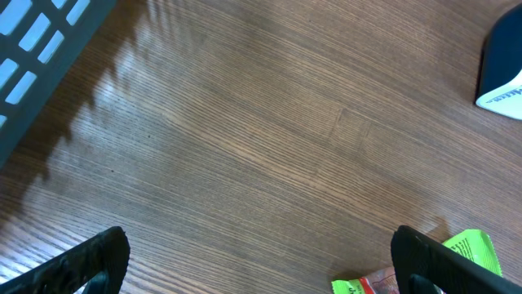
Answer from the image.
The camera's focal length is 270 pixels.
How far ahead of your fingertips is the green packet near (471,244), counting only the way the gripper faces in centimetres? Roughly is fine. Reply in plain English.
Projected onto the approach axis, the distance from the fingertips to the green packet near (471,244) comes to 14 centimeters.
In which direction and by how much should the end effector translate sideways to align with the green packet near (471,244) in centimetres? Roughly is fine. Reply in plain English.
Compared with the fingertips, the green packet near (471,244) sits off to the side by 23 centimeters to the right.
